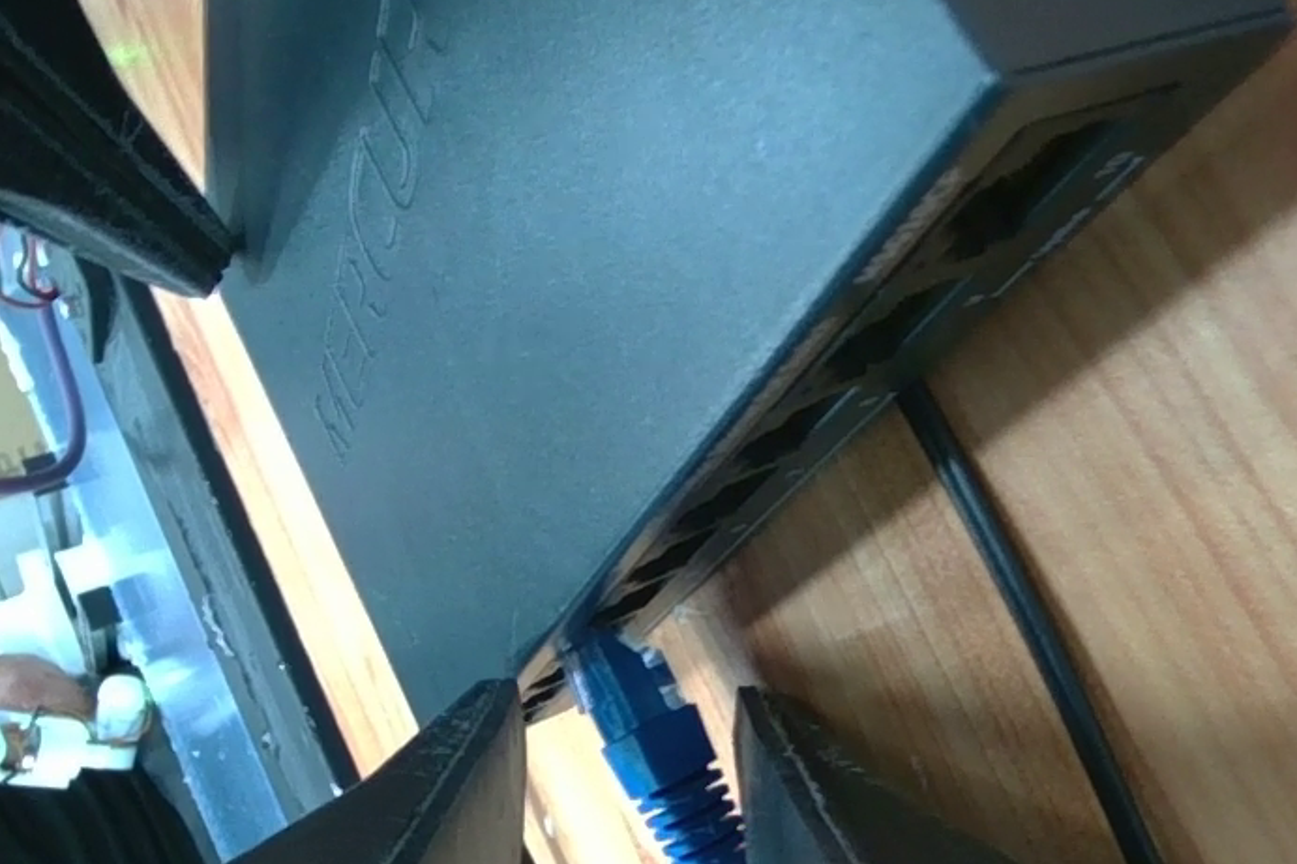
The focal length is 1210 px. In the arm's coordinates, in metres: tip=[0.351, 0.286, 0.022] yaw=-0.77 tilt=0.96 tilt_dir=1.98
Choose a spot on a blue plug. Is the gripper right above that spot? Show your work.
Blue plug: pixel (664, 784)
Spot straight below the gripper: (647, 707)
Gap right in the picture ≈ 0.011 m
Gap up in the picture ≈ 0.000 m
Picture right, in the arm's axes = (cos(yaw), sin(yaw)) = (cos(-0.77), sin(-0.77)) = (0.718, -0.696)
Picture up, in the arm's axes = (-sin(yaw), cos(yaw)) = (0.696, 0.718)
Move = gap right × picture right + gap up × picture up = 0.011 × (0.718, -0.696) + 0.000 × (0.696, 0.718) = (0.008, -0.008) m
Target = tip + move = (0.351, 0.286) + (0.008, -0.008) = (0.359, 0.278) m
Distance to move = √(0.008² + (-0.008)²) = 0.011 m
Lined up (within 0.02 m)? 0.011 < 0.02, so yes
